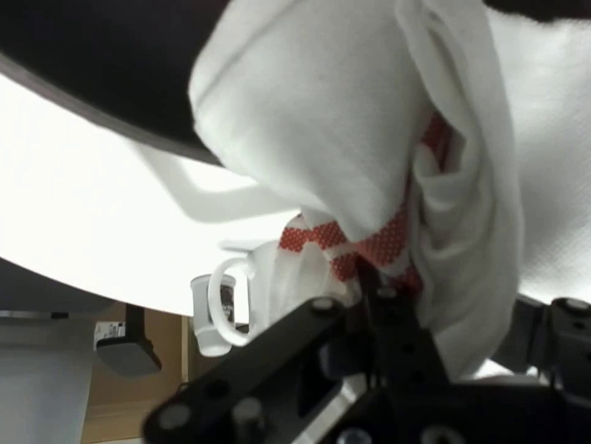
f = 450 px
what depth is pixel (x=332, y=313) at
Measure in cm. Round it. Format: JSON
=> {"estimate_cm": 12}
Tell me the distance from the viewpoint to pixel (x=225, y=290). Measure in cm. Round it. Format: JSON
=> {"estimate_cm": 43}
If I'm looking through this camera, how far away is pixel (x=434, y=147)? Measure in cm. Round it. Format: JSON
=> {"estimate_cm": 13}
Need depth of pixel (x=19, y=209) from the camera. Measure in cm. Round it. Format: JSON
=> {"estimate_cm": 31}
